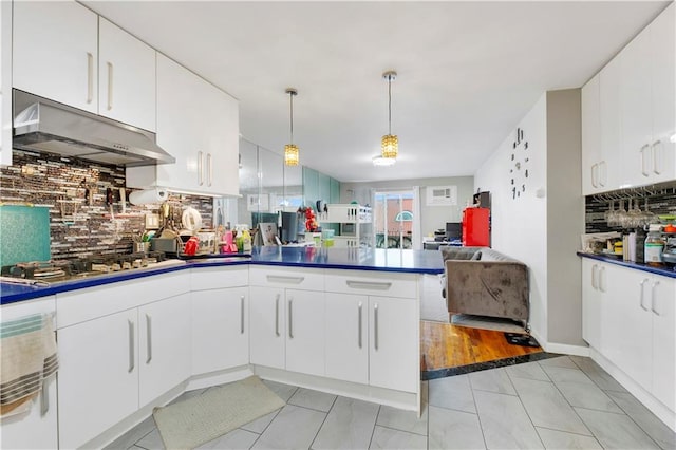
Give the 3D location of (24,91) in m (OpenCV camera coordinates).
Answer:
(-1.50, -0.64, 1.41)

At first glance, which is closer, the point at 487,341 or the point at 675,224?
the point at 675,224

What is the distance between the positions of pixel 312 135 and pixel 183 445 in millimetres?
3494

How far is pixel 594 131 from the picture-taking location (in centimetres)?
242

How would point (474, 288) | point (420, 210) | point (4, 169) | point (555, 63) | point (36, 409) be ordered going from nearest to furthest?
point (36, 409), point (4, 169), point (555, 63), point (474, 288), point (420, 210)

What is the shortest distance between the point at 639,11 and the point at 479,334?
9.15ft

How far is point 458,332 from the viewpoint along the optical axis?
3.19 m

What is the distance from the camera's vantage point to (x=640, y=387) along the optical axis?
6.18 feet

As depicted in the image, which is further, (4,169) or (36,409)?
(4,169)

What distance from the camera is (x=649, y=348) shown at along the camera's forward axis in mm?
1770

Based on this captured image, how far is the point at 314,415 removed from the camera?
1.76 meters

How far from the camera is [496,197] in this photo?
15.6 feet

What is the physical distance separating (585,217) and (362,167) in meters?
4.21

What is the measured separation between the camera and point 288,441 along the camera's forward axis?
1550mm

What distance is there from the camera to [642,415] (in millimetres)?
1746

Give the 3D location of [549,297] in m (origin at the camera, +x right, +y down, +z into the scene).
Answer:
(1.93, 0.66, 2.68)

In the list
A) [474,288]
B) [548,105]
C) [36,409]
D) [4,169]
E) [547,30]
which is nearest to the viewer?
[36,409]

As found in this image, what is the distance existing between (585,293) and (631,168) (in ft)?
3.67

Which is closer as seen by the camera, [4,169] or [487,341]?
[4,169]

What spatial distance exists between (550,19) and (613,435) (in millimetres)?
2346

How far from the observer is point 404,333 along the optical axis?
5.85ft

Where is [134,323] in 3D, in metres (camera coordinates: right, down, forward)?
(-1.13, 0.55, 1.63)

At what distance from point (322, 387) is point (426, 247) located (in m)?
5.35
